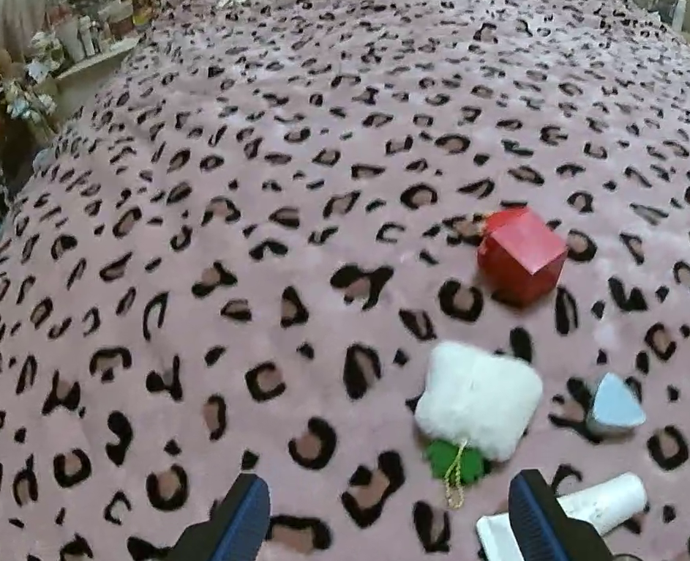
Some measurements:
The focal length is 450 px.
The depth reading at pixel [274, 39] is 79.2 centimetres.
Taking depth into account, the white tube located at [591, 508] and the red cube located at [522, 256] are 16.8 centimetres apart.
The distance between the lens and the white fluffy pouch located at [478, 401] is 24.6 centimetres.
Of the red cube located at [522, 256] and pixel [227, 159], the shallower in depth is the red cube located at [522, 256].
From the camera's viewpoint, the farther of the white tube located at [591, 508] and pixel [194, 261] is pixel [194, 261].
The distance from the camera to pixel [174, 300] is 35.1 centimetres.
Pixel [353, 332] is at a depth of 31.6 centimetres.
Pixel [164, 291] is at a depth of 35.7 centimetres.
